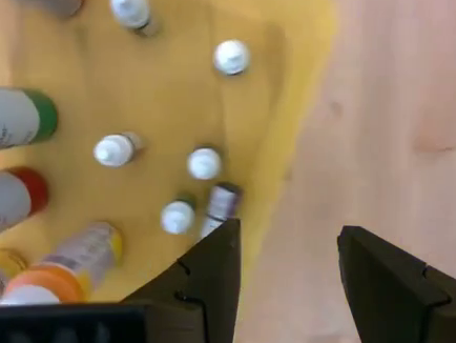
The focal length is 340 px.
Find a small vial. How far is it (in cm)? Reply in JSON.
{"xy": [117, 148], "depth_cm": 18.6}
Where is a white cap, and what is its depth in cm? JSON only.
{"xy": [231, 54], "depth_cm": 18.2}
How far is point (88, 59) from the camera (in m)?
0.213
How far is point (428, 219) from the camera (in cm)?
25.5
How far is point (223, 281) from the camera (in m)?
0.071
